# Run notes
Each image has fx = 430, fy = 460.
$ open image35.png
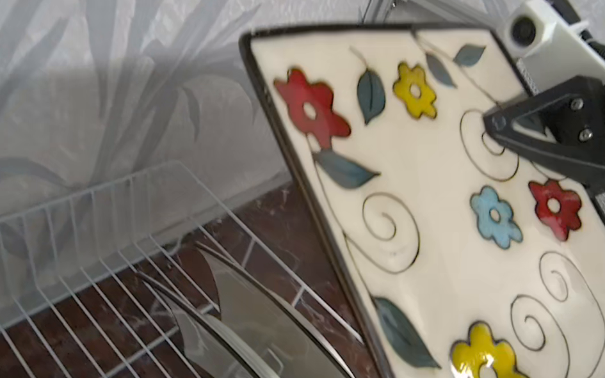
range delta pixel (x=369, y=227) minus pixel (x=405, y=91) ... -55 millimetres
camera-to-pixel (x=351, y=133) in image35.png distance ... 212 millimetres
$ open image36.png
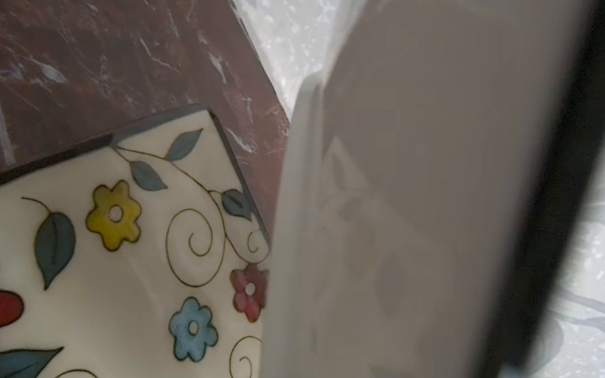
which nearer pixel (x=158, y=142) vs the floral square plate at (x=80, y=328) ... The floral square plate at (x=80, y=328)
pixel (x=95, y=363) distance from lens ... 205 millimetres
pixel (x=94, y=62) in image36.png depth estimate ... 252 millimetres
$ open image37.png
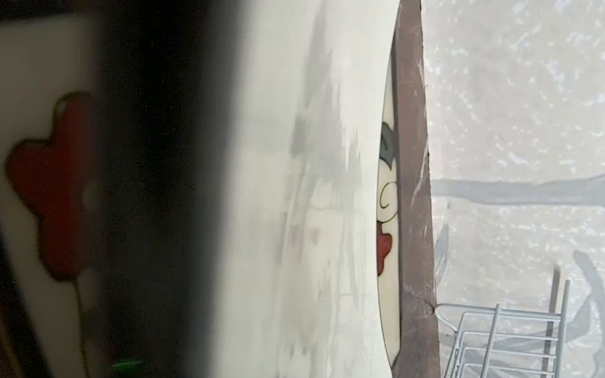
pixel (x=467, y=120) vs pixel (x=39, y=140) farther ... Pixel (x=467, y=120)
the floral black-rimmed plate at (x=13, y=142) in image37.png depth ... 83 millimetres
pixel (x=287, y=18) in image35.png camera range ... 646 millimetres
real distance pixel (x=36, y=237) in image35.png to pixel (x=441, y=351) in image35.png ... 477 millimetres
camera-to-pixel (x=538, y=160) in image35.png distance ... 279 millimetres
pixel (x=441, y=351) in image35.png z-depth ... 186 millimetres
